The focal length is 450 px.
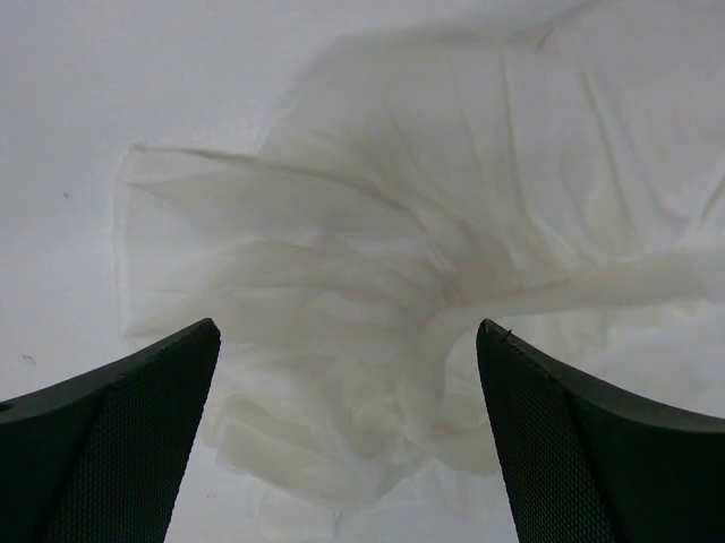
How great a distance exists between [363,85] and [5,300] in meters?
0.229

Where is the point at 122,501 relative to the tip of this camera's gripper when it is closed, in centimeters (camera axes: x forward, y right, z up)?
(-6.0, -4.3, -3.0)

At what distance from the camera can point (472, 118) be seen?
232 millimetres

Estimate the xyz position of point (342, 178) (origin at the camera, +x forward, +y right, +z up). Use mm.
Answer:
(237, -11, 52)

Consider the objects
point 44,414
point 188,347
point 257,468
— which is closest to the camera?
point 44,414

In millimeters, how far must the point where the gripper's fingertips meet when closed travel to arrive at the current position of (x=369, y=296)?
105

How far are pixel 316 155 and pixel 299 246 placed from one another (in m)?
0.049

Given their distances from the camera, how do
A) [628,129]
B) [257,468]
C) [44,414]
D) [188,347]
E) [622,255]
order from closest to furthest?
[44,414], [188,347], [628,129], [622,255], [257,468]

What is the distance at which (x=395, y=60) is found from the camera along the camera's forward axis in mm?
223

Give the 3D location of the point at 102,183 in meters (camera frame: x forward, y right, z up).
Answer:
(0.231, -0.136, 0.048)

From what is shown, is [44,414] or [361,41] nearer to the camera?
[44,414]

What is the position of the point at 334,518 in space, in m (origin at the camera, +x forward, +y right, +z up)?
(0.294, -0.018, -0.162)

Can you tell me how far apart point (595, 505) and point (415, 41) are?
0.216 meters

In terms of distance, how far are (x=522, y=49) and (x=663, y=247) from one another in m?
0.127

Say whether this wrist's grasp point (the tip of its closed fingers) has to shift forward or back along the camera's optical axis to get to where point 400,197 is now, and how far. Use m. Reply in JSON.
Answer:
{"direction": "forward", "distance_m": 0.091}

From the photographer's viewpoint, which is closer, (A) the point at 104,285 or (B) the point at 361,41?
(B) the point at 361,41

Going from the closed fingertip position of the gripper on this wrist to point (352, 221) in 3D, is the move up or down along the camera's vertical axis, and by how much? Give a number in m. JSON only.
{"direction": "up", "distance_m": 0.046}

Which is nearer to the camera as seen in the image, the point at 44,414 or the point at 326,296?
the point at 44,414

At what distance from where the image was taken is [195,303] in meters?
0.251

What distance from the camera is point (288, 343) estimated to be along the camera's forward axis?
0.850 ft

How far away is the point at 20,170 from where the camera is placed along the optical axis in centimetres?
22.8

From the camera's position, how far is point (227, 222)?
0.240 m

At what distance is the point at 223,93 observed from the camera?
223 mm

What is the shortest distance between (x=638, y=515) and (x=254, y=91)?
225mm

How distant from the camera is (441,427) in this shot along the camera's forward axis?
275 millimetres

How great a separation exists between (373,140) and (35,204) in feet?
0.595

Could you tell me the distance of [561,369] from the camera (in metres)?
0.099
